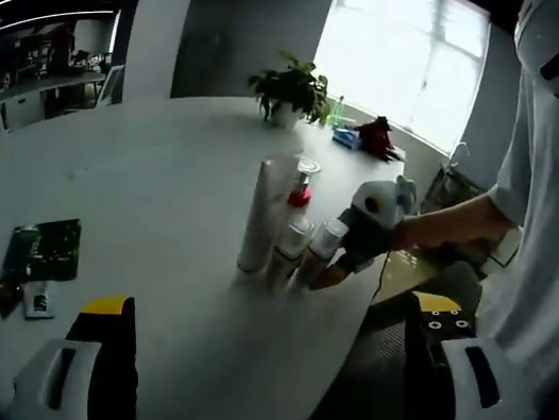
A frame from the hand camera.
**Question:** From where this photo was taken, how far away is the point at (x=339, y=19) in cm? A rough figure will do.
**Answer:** 179

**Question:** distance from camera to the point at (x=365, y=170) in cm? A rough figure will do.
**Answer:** 84

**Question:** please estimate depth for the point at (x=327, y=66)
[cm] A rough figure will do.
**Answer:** 213

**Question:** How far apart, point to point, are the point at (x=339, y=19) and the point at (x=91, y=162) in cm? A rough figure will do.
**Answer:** 270

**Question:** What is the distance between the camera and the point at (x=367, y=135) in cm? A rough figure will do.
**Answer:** 108

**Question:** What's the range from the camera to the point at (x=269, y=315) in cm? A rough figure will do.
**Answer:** 27

